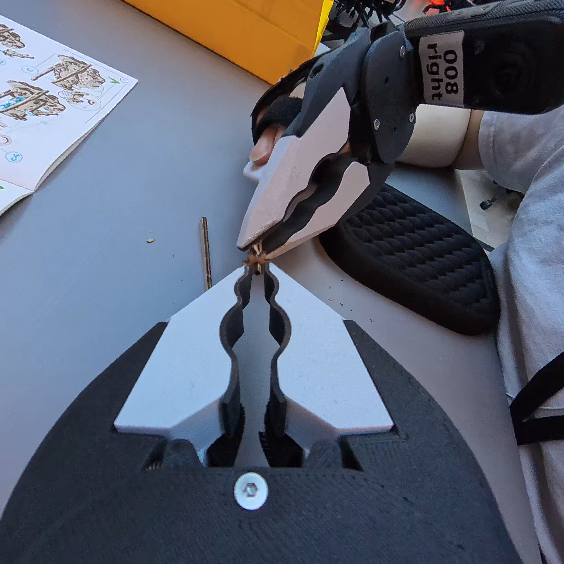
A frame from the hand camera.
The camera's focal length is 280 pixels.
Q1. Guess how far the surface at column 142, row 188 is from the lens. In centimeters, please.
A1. It's about 19.3 centimeters away.

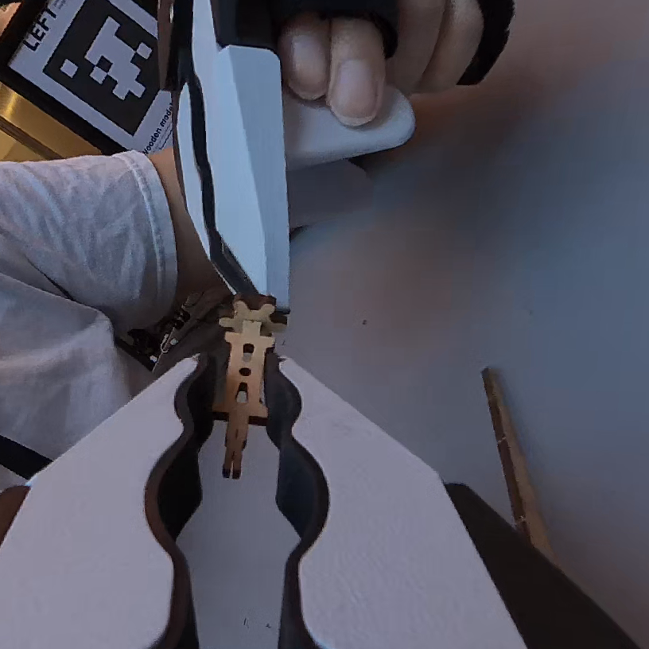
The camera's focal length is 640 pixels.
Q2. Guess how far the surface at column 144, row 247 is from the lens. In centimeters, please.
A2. It's about 42.5 centimeters away.

